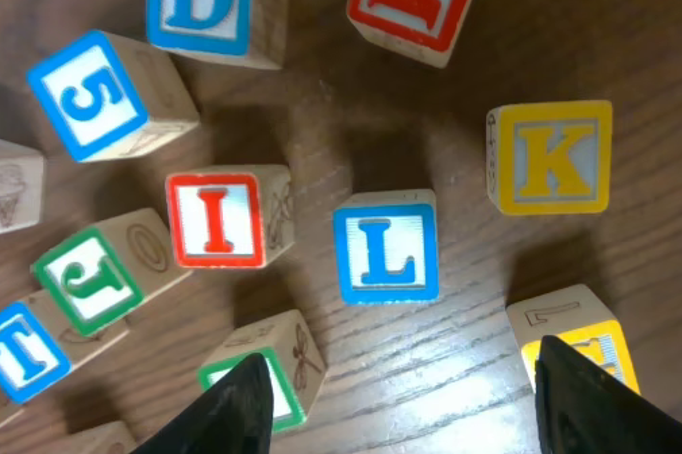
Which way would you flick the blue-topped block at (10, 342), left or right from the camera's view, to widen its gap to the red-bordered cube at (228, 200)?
Left.
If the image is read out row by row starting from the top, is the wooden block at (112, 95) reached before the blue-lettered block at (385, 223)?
Yes.
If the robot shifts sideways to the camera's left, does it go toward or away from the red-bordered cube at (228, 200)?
Toward.
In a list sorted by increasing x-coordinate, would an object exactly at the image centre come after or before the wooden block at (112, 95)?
After.
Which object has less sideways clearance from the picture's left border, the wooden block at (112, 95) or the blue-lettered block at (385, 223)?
The wooden block.
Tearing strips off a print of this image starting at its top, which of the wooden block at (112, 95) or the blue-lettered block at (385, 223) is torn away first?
The wooden block.
